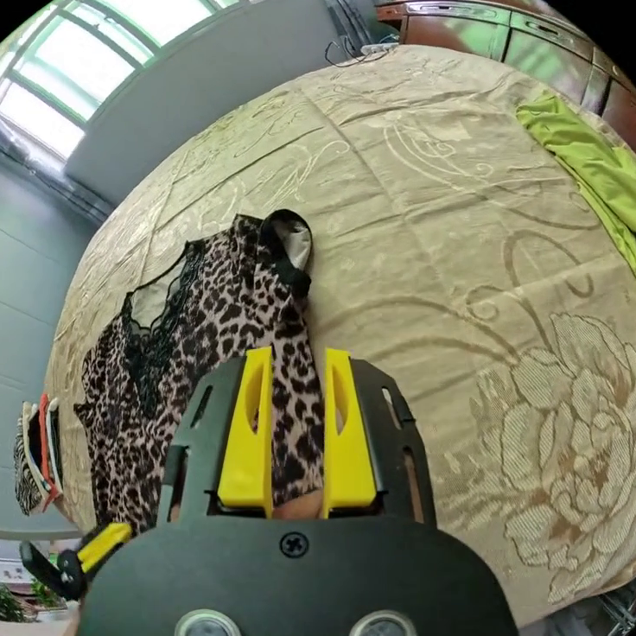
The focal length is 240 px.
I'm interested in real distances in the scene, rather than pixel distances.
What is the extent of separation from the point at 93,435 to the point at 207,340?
472 mm

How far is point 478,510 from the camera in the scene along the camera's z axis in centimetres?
15.3

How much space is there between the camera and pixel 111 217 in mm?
1190

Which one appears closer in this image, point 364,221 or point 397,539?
point 397,539

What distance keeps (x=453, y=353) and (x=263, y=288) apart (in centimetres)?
25.9

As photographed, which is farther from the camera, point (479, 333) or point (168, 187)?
point (168, 187)

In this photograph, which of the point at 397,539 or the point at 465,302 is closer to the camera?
the point at 397,539

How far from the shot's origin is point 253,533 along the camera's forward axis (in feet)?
0.123

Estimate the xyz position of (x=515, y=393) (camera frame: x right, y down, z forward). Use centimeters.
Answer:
(20.6, 6.7, 19.3)

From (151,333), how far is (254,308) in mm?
286

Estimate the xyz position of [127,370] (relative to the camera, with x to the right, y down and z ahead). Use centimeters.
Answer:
(-42.5, 9.9, 42.3)

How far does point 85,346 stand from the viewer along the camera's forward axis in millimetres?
605

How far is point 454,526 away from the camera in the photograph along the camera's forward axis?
15.4 centimetres

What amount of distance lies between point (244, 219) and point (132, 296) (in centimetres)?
40.3

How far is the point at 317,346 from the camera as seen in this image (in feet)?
0.965

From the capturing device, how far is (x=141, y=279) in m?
0.555

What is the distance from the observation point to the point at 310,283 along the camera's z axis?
318 mm

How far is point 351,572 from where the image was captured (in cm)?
3.1

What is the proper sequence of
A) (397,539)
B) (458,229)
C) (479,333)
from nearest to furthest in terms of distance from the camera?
(397,539) < (479,333) < (458,229)

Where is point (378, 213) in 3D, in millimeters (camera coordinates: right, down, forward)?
(94, -166, 359)

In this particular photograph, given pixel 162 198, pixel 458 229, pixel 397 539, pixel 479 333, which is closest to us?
pixel 397 539

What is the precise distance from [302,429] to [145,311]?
0.476 metres

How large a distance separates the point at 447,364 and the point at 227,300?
33.8cm
